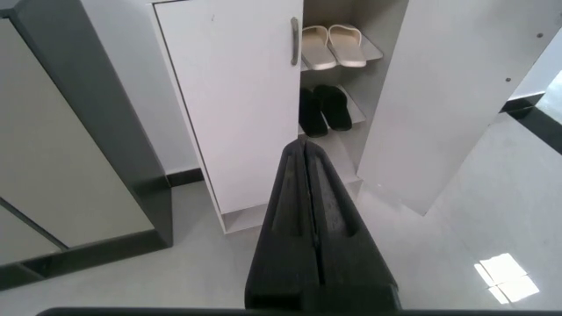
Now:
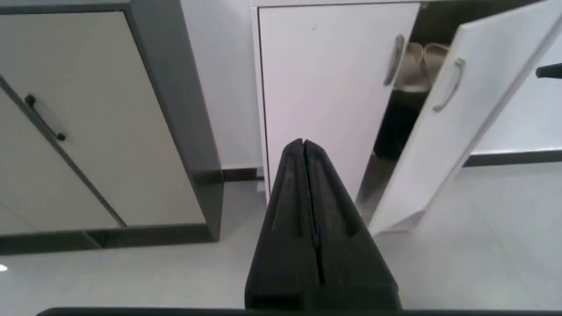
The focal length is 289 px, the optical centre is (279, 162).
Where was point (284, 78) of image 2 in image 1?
[196, 70]
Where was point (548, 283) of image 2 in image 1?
[472, 225]
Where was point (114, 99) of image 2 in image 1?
[21, 112]
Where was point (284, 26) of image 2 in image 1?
[183, 20]
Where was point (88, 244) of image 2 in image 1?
[27, 277]
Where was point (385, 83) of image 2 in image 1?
[292, 64]
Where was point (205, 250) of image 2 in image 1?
[160, 258]
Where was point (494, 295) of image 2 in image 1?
[432, 244]
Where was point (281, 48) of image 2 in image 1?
[185, 41]
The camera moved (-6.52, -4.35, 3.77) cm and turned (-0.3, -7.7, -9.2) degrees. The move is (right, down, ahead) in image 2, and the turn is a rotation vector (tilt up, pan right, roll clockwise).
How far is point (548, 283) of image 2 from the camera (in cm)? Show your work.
Match in image 1: (472, 225)
Lens distortion: small
With the camera's turn undone = (472, 225) rotated by (0.3, 7.7, 9.2) degrees = (519, 266)
Shift in x = 519 - 548 = -29 px
Pixels from centre = 519 - 279 = 240 px
Depth = (focal length * move right - pixels from centre * move ahead) / shift = (289 * (-6.52) - 240 * 3.77) / (-29) = (-1884.28 - 904.8) / (-29) = -2789.08 / (-29) = 96.2 cm
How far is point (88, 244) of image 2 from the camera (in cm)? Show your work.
Match in image 1: (27, 277)
Lens distortion: small
With the camera's turn undone = (27, 277) rotated by (0.3, 7.7, 9.2) degrees = (76, 229)
Shift in y = 229 - 244 = -15 px
Pixels from centre = 229 - 162 = 67 px
Depth = (focal length * move down - pixels from centre * move ahead) / shift = (289 * (-4.35) - 67 * 3.77) / (-15) = (-1257.15 - 252.59) / (-15) = -1509.74 / (-15) = 100.6 cm
